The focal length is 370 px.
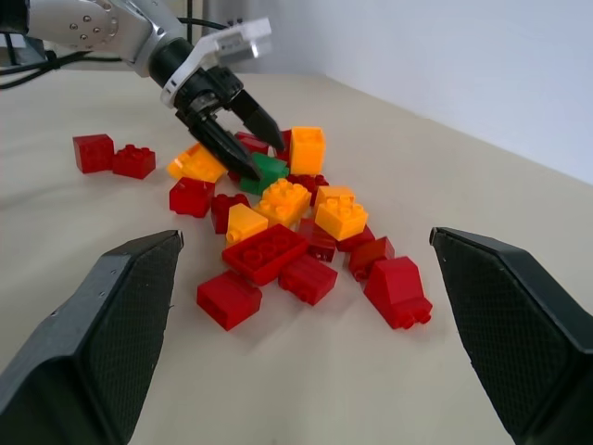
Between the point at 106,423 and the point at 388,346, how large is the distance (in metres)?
0.198

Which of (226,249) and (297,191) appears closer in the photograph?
(226,249)

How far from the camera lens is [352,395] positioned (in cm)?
19.8

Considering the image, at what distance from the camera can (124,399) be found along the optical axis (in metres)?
0.068

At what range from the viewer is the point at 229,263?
25.0cm

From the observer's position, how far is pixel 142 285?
0.247 ft

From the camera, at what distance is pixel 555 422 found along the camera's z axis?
0.061m

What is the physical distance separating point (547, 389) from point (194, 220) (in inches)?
11.03

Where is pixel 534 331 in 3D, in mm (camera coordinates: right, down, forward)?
(43, 20, 64)

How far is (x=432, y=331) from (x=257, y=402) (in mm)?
130

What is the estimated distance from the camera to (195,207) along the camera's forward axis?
30.7 centimetres

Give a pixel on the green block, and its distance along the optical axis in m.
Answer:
(266, 172), 0.349 m

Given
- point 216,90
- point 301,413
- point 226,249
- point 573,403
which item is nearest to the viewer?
point 573,403

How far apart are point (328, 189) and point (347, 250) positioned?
0.062 meters

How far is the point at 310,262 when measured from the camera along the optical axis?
0.875 feet

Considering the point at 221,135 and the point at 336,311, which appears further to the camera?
the point at 221,135

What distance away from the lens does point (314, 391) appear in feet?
0.645

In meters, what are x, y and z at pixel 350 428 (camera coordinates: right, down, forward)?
(0.030, 0.104, 0.181)
